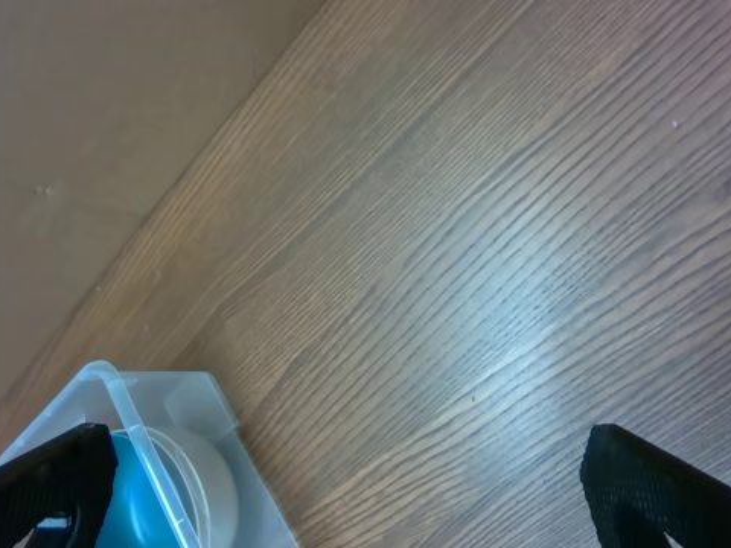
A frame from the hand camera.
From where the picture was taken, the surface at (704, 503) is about 67 millimeters away.
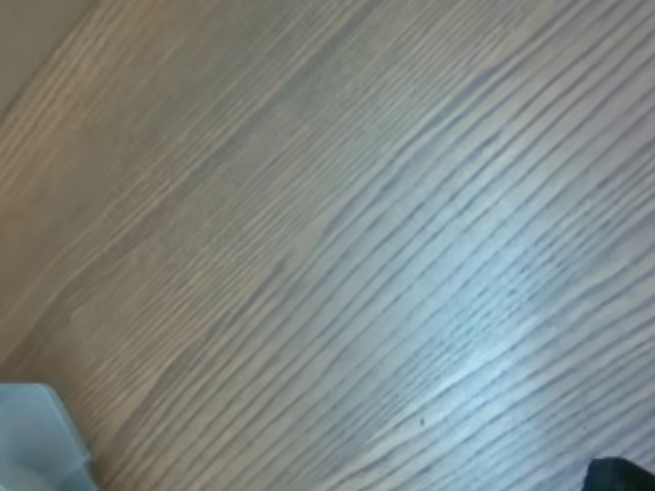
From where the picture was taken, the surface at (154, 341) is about 479 millimeters away.
